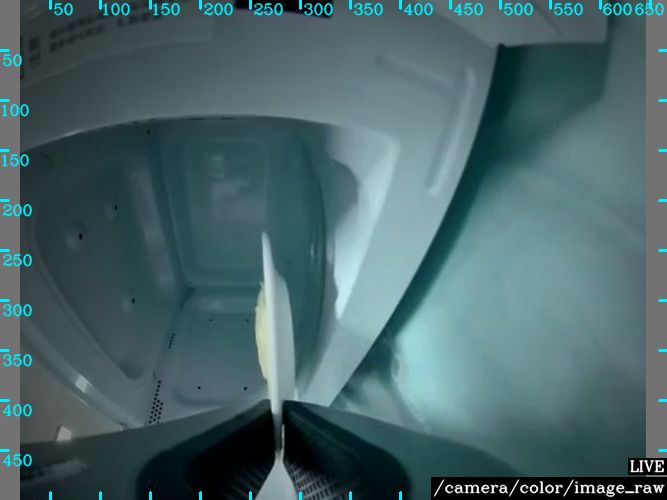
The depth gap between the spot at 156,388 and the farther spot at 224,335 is 10.9cm.
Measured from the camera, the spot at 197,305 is 31.6cm away.
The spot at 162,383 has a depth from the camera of 18.5cm.
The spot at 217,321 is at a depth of 30.4cm.
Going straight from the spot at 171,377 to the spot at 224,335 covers 10.2cm.
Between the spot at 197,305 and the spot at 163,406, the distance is 18.3cm.
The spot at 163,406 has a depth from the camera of 16.1cm.
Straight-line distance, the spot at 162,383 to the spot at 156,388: 1.0cm.
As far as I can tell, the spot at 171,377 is 19.7cm from the camera.
